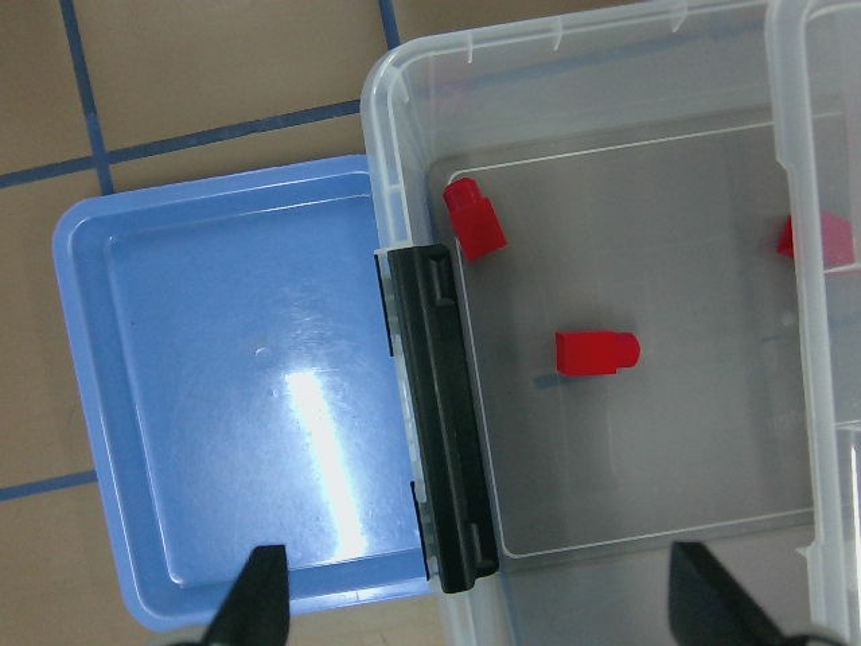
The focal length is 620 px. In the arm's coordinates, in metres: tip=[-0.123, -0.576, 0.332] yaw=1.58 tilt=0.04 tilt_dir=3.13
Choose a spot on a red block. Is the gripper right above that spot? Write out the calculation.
Red block: pixel (584, 353)
Spot straight below the gripper: (458, 418)
Offset right in the picture ≈ 0.098 m
Offset up in the picture ≈ 0.017 m
Picture right, in the arm's axes = (cos(yaw), sin(yaw)) = (cos(1.58), sin(1.58)) = (-0.009, 1.000)
Picture up, in the arm's axes = (-sin(yaw), cos(yaw)) = (-1.000, -0.009)
Move = offset right · picture right + offset up · picture up = 0.098 · (-0.009, 1.000) + 0.017 · (-1.000, -0.009) = (-0.018, 0.098) m
Goal = tip + move = (-0.123, -0.576) + (-0.018, 0.098) = (-0.141, -0.478) m
Length of the move = √((-0.018)² + 0.098²) = 0.100 m
Lined up (within 0.02 m)? 0.100 ≥ 0.02, so no
